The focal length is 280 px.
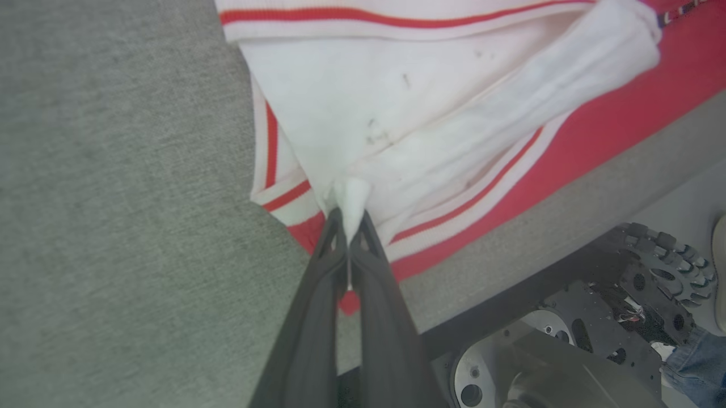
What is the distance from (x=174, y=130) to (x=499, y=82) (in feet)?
0.40

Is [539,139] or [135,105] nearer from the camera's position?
[135,105]

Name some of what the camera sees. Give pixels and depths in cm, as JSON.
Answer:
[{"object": "white sleeve", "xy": [510, 96], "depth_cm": 10.9}]

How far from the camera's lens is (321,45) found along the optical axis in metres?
0.10

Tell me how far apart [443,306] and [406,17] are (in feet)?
0.42

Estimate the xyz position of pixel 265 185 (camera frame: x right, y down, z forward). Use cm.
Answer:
(-3.6, -0.3, 10.3)

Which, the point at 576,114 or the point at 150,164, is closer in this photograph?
the point at 150,164

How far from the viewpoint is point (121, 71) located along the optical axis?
93 millimetres

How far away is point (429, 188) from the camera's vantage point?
0.366ft

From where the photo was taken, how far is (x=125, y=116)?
0.306ft

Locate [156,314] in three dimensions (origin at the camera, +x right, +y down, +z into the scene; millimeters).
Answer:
(-73, 43, 96)

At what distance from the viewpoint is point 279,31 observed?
0.10 metres

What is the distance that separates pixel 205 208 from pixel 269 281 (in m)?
0.04

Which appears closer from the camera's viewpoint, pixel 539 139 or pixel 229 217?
pixel 229 217

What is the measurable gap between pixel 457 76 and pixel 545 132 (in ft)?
0.17

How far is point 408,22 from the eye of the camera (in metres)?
0.11

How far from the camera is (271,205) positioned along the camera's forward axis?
4.08 inches

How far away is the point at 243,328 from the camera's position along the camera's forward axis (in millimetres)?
104
